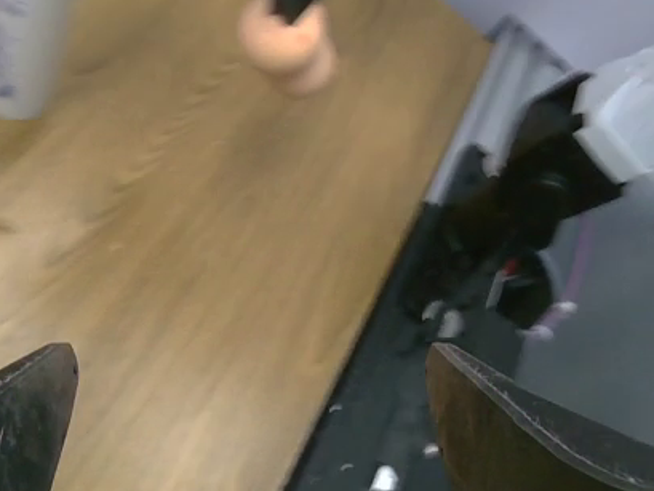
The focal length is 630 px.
Prompt: How far back from the lens is the surface at (42, 376)?
A) 12.4 cm
B) 7.0 cm
Response: A) 12.4 cm

Prompt: Estimate the camera's range to the surface at (464, 323).
A) 78.6 cm
B) 48.1 cm
C) 128.3 cm
D) 29.5 cm
Response: B) 48.1 cm

Prompt: Compute the depth of the surface at (547, 466) in camera coordinates.
A) 2.2 cm
B) 8.7 cm
C) 5.5 cm
D) 3.5 cm
Response: B) 8.7 cm

